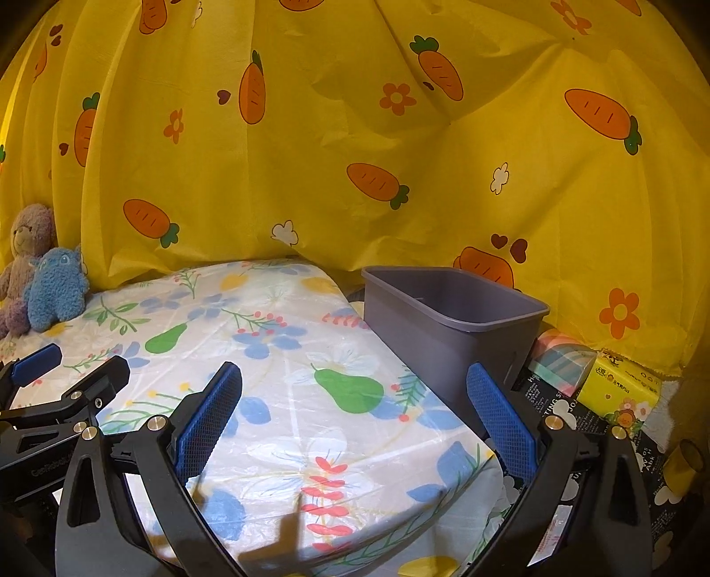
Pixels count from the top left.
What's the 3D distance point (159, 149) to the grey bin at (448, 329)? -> approximately 67cm
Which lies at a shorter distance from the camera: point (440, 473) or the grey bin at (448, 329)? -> point (440, 473)
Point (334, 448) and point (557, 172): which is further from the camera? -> point (557, 172)
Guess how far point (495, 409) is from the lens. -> approximately 8cm
